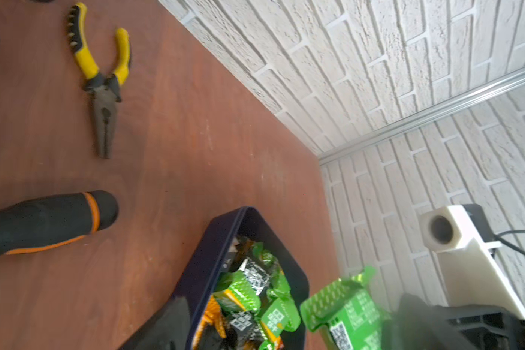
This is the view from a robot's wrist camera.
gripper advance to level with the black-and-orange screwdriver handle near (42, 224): 7.3 centimeters.
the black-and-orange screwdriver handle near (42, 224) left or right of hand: Left.
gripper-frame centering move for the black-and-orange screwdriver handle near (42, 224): Left by 17.2 centimeters, then down by 2.4 centimeters.
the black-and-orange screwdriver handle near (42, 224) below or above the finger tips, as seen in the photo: Above.
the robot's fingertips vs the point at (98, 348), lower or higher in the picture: Higher.
